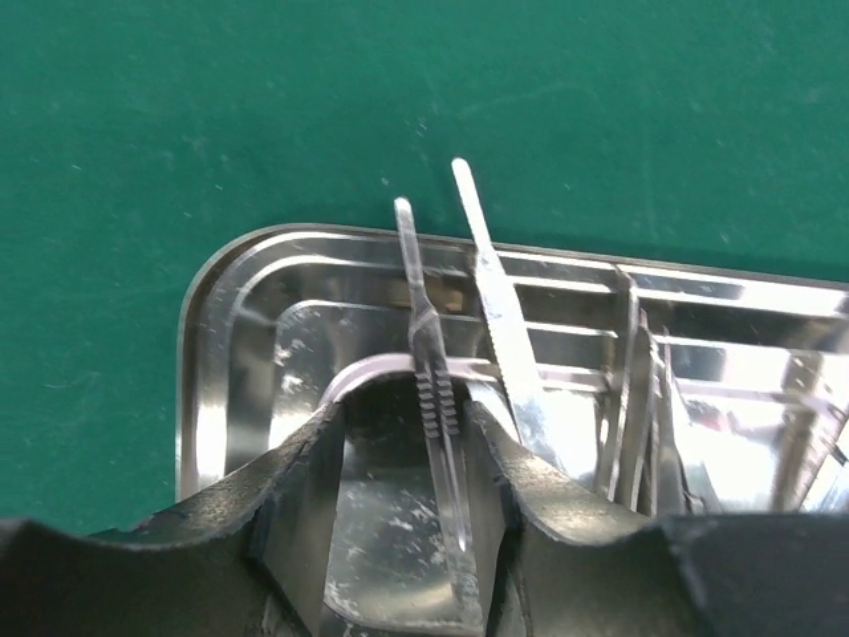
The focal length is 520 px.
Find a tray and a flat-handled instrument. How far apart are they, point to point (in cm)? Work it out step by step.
Tray: at (226, 305), depth ≈ 14.1 cm
Flat-handled instrument: at (492, 284), depth ≈ 14.3 cm
Difference in the image plane ≈ 7.3 cm
Depth difference = 14.3 - 14.1 = 0.2 cm
Total distance = √(difference in the image plane² + depth difference²) = √(7.3² + 0.2²) = 7.3 cm
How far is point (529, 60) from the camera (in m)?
0.14
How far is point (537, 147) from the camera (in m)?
0.14
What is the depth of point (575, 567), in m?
0.05
